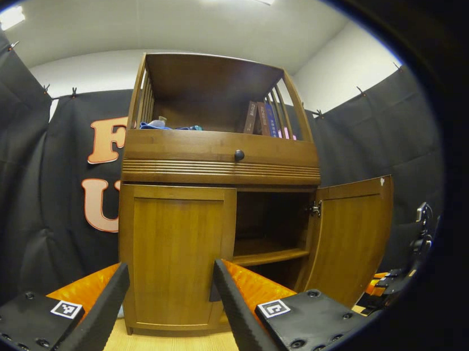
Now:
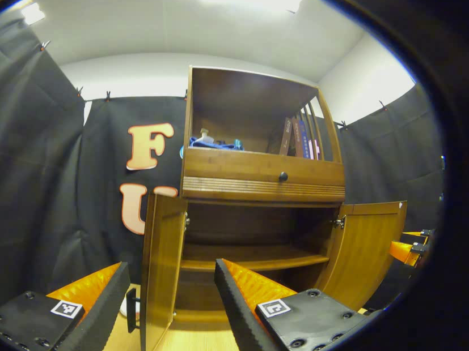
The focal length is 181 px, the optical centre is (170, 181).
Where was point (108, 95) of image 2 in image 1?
[74, 91]
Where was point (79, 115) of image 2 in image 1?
[44, 112]
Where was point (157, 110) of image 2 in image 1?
[121, 104]
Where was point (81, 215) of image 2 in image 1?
[46, 213]
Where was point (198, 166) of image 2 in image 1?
[139, 147]
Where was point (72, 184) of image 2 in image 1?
[35, 181]
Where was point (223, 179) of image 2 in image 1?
[166, 161]
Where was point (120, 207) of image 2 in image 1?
[83, 203]
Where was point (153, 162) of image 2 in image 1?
[115, 155]
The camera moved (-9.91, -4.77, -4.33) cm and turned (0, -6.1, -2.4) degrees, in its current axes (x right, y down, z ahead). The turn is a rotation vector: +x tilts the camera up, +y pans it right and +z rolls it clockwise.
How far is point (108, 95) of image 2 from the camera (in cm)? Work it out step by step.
Same point in image 1: (74, 91)
Lens distortion: too large to triangulate
Estimated depth ~ 114.1 cm
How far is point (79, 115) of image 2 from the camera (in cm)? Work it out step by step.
Same point in image 1: (44, 112)
Lens distortion: too large to triangulate
Estimated depth ~ 100.6 cm
